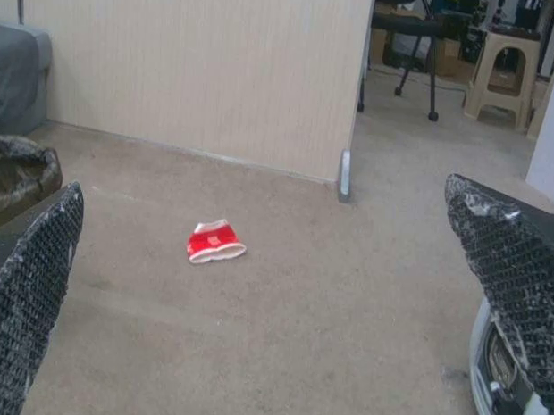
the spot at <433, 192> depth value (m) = 1.79
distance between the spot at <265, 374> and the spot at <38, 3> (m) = 1.41
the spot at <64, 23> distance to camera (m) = 1.58
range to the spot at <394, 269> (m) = 1.28
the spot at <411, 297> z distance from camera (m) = 1.18
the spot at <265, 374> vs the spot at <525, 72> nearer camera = spot at <265, 374>
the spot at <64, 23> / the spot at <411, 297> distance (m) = 1.42
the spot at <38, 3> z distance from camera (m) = 1.57
